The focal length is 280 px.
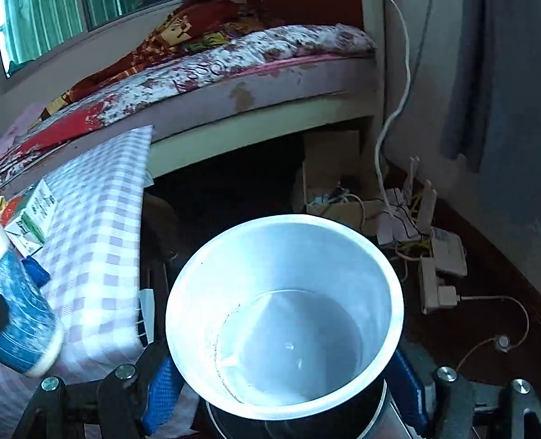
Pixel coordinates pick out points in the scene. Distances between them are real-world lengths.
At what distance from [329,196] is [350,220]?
0.486 feet

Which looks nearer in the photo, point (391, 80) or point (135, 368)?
point (135, 368)

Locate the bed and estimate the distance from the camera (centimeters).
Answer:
(236, 79), 64.3 centimeters

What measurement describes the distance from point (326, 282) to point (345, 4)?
98.9 centimetres

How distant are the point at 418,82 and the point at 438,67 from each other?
3.61 inches

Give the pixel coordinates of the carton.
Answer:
[33,217]

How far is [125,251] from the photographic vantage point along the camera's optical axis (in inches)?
10.27

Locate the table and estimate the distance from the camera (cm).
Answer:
[98,245], 24.9 cm

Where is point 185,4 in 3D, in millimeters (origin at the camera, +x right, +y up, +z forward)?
(-543, 1342, 1325)

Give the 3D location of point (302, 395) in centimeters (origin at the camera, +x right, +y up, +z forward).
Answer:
(1.2, -7.0, 9.7)

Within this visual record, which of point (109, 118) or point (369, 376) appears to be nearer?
point (369, 376)

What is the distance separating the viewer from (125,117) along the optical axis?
23.33 inches

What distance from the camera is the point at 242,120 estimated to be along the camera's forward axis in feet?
2.35

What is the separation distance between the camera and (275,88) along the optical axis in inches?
27.21

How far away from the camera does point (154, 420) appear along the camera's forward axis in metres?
0.06

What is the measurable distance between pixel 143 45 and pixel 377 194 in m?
1.62

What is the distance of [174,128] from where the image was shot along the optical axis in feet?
2.17

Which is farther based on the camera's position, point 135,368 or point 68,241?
point 68,241

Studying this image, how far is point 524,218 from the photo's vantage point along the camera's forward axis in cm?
32.1

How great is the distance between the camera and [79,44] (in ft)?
4.55
